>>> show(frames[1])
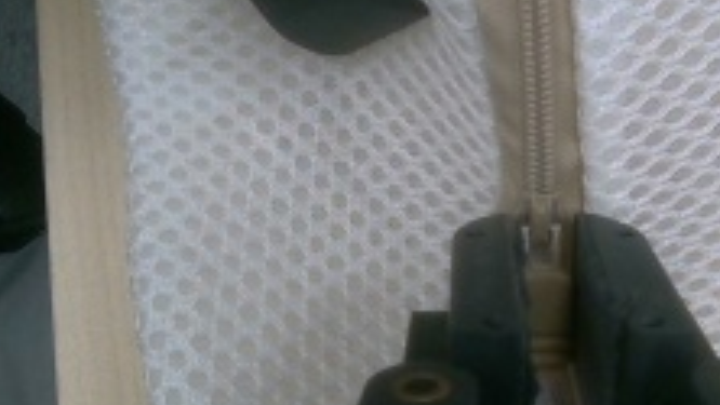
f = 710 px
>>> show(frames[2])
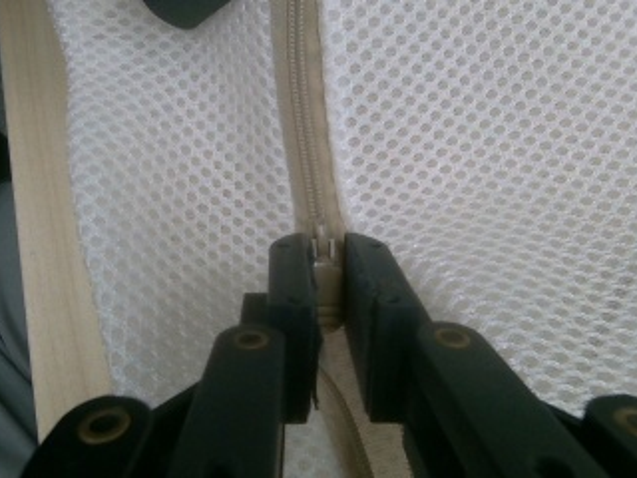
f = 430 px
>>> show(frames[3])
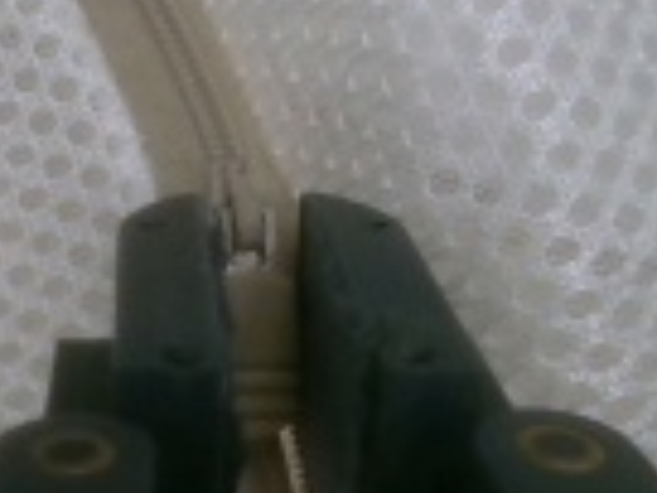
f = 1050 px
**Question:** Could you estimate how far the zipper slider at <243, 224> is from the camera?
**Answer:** 3.8 inches.

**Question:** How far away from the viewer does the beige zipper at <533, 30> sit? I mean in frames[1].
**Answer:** 4.2 inches.

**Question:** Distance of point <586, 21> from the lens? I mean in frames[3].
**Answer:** 4.4 inches.

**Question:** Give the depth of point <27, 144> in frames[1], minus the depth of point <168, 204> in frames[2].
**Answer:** 10.5 inches.

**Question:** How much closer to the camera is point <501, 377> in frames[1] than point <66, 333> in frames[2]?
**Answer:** 2.2 inches.

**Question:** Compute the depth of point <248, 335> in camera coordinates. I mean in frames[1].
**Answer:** 4.4 inches.

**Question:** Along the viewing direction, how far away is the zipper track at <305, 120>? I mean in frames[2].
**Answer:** 4.2 inches.

